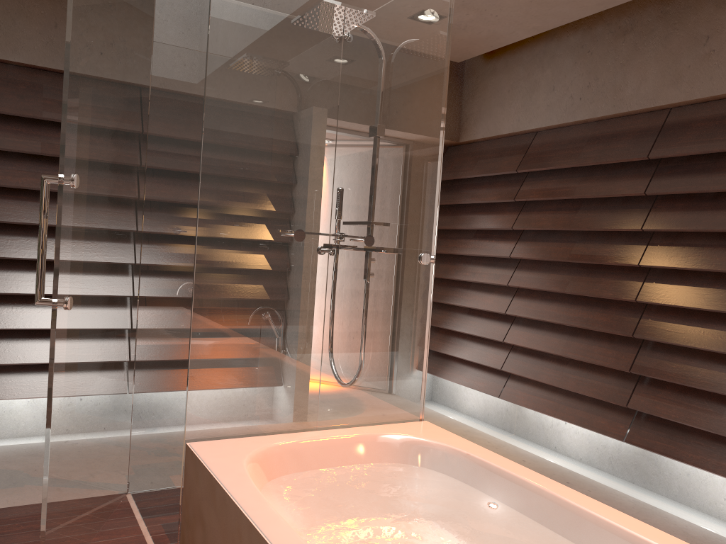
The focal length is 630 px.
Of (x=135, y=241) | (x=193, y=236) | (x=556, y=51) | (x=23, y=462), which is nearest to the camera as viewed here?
(x=135, y=241)

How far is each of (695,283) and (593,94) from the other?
4.27 ft

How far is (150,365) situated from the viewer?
2.74 metres

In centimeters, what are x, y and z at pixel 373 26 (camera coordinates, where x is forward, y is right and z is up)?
(217, 4, 85)

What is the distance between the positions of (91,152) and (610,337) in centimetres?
285

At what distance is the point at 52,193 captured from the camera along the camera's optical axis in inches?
138

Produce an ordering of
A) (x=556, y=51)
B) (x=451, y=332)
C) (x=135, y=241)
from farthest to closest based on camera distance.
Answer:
(x=451, y=332) → (x=556, y=51) → (x=135, y=241)

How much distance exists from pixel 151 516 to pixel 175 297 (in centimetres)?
90

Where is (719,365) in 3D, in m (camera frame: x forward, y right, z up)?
(2.99, 1.70, -0.44)

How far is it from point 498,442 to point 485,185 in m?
1.79

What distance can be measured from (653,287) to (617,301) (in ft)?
0.92

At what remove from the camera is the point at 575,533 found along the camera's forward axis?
161 cm

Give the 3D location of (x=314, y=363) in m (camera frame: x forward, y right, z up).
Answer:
(2.14, -0.17, -0.31)

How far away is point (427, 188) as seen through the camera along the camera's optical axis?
2.32 metres

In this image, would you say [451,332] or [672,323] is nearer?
[672,323]

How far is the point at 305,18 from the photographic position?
2044 millimetres

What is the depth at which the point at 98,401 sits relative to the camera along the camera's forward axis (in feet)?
7.38

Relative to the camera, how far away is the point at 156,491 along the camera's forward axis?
2.77m

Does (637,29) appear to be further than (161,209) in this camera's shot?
Yes

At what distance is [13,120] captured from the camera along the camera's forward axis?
3.38 meters

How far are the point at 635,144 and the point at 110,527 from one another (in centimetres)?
314

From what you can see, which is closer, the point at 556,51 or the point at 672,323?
the point at 672,323

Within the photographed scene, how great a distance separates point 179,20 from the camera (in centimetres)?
270
